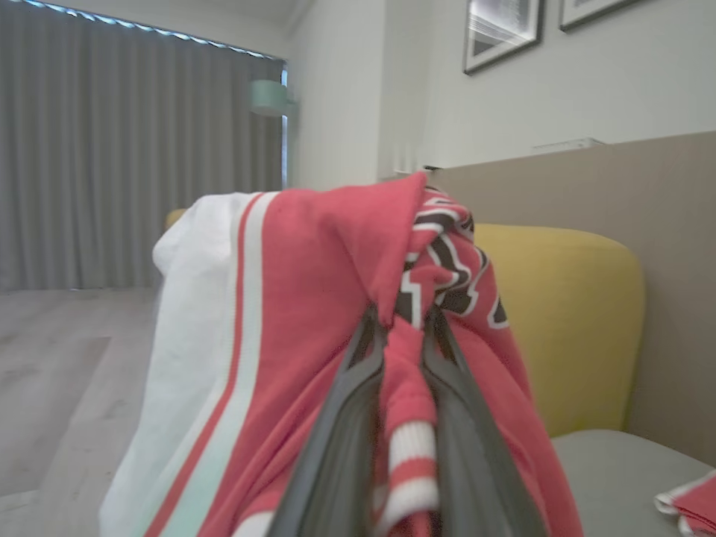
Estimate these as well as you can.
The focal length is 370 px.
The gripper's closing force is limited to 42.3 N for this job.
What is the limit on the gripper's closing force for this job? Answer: 42.3 N
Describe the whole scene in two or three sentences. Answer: A gripper holds up a piece of red and white fabric with stripes and some black and white lettering. Behind it is a yellow seat back against a beige panel, with framed pictures on the wall above. Grey curtains hang on the left side of the room, above a light floor.
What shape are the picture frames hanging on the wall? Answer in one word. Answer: Rectangular
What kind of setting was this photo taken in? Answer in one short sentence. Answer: It is an indoor room with pale walls and a light floor.
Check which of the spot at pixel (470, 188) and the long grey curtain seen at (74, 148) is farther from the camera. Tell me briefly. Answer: the long grey curtain seen at (74, 148)
